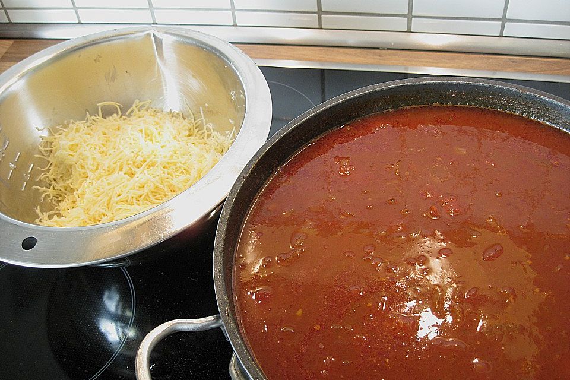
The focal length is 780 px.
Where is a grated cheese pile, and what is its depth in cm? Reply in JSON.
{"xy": [123, 163], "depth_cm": 63.4}
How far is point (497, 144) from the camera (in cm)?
51.9
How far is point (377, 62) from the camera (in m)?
0.712
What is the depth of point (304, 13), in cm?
72.0
